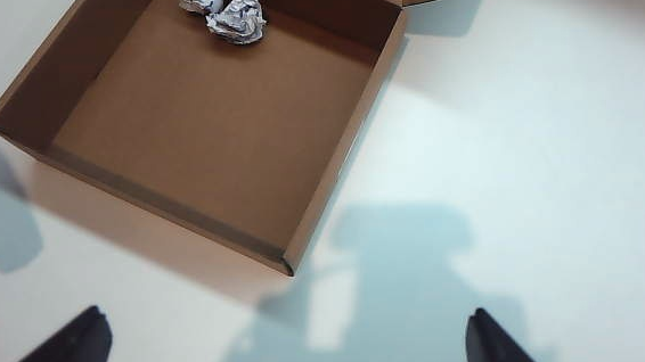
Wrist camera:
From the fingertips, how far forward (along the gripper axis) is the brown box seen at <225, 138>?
I'd say 25.2 cm.
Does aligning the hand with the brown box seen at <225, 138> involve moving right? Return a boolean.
False
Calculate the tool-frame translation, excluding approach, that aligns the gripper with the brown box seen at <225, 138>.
The gripper should go 7.9 cm left and 12.2 cm down.
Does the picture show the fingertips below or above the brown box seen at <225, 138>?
In the picture, the fingertips are below the brown box seen at <225, 138>.
